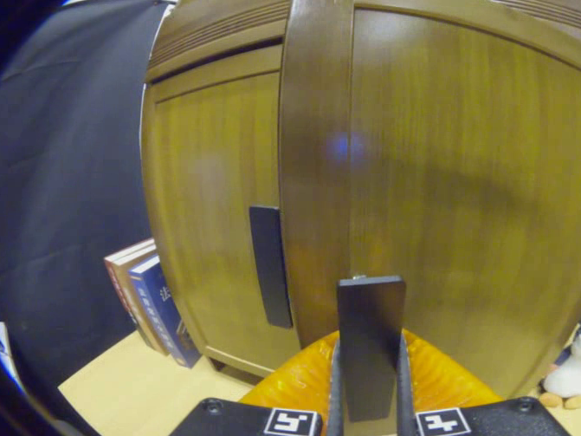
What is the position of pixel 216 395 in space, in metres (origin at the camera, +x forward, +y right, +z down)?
(0.444, -0.186, 0.394)

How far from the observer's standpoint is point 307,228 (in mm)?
169

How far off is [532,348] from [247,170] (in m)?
0.39

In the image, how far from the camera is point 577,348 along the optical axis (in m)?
0.20

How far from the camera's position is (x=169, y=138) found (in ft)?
1.09

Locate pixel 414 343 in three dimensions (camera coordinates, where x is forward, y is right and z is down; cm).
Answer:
(11.0, 5.6, 6.9)

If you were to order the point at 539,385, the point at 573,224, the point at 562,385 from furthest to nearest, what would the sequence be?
the point at 539,385
the point at 562,385
the point at 573,224

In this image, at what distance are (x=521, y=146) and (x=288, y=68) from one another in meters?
0.17

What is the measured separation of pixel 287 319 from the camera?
0.888 feet

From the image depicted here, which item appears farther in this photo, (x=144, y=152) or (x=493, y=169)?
(x=144, y=152)

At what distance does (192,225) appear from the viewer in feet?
1.16

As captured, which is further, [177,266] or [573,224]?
[177,266]

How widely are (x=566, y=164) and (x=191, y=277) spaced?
0.47 m

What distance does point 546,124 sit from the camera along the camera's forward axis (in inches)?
5.11

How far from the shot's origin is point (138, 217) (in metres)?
0.70

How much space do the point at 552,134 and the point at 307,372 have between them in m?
0.24

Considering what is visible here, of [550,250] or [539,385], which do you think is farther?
[539,385]

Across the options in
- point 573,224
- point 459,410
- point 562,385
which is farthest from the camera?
point 562,385

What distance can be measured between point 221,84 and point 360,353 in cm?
31.1

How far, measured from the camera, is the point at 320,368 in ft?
0.33

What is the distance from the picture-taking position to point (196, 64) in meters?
0.28

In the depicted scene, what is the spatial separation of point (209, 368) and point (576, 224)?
69.9 centimetres

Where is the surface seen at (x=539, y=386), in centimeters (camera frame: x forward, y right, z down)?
(26.3, 43.7, 37.4)
